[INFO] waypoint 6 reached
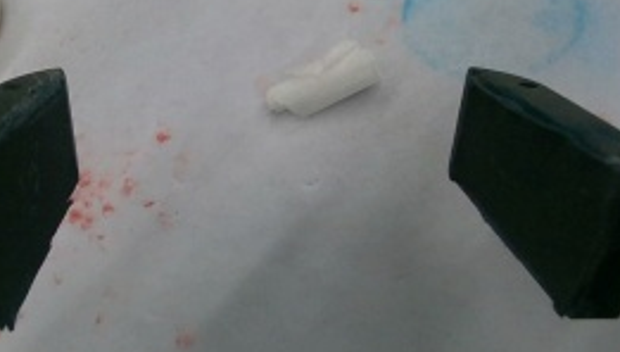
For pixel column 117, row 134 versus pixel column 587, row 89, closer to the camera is pixel column 587, row 89.
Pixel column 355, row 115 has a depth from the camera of 14.0 cm.
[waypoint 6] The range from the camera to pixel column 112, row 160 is 14.9 cm.
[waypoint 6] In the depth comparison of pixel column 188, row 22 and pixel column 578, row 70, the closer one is pixel column 578, row 70.
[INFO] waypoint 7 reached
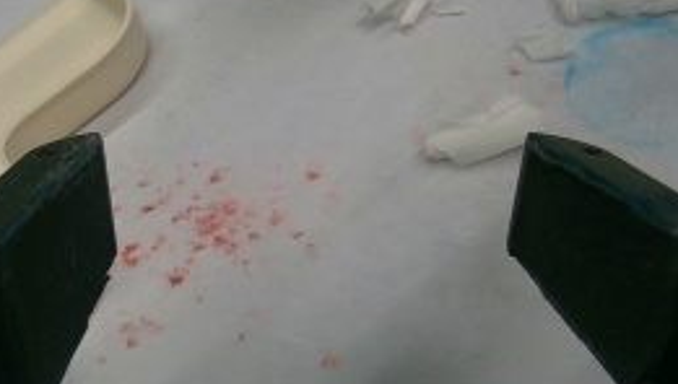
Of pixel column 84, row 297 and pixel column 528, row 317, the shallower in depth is pixel column 84, row 297.
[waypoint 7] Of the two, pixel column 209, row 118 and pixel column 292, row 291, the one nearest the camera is pixel column 292, row 291.
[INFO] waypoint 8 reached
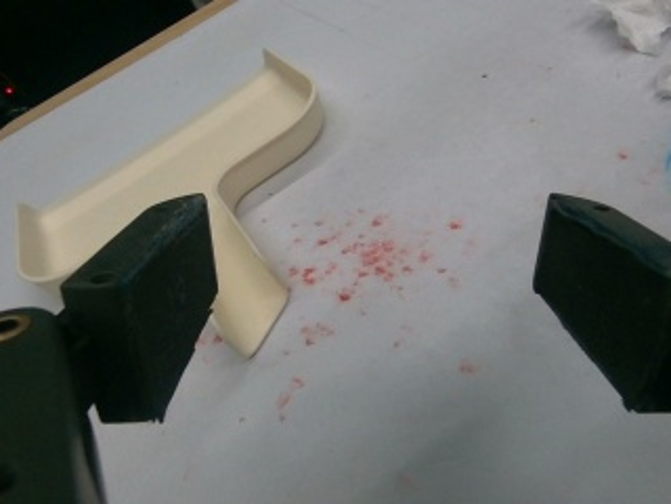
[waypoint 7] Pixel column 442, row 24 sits 19.8 cm from the camera.
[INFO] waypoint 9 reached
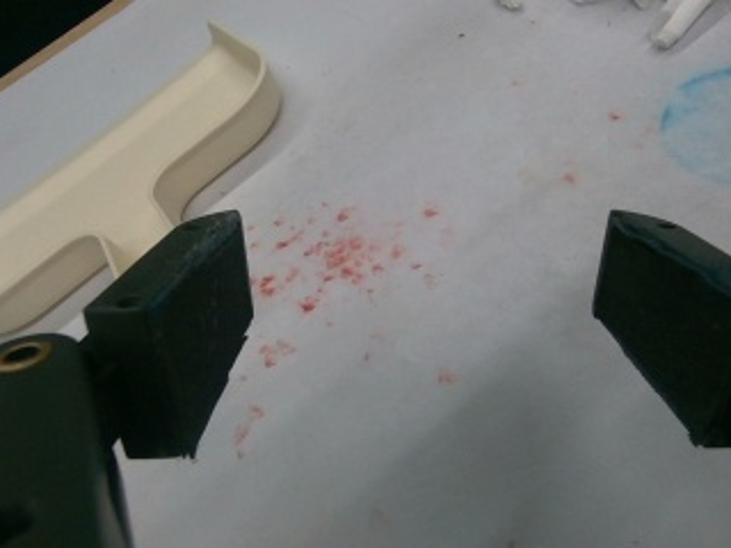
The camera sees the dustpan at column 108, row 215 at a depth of 22.9 cm.
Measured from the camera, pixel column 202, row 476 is 14.3 cm away.
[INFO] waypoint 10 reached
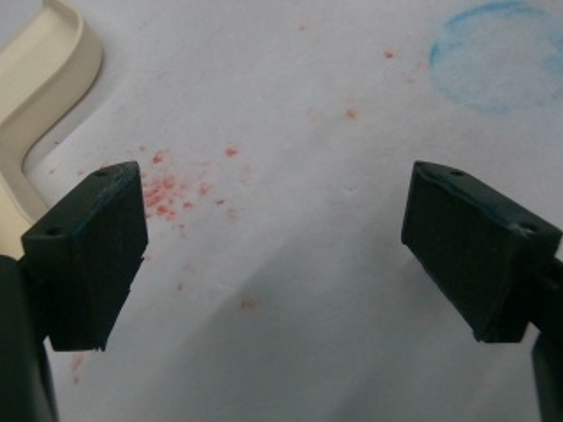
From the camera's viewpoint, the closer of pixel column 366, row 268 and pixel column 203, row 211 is pixel column 366, row 268.
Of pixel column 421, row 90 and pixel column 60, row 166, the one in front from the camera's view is pixel column 421, row 90.
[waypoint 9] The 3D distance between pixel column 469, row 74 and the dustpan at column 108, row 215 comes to 16.9 cm.
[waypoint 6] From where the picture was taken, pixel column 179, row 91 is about 15.5 cm away.
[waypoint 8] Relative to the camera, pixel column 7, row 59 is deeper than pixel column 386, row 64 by 130.5 cm.
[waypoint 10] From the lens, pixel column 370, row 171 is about 12.6 cm away.
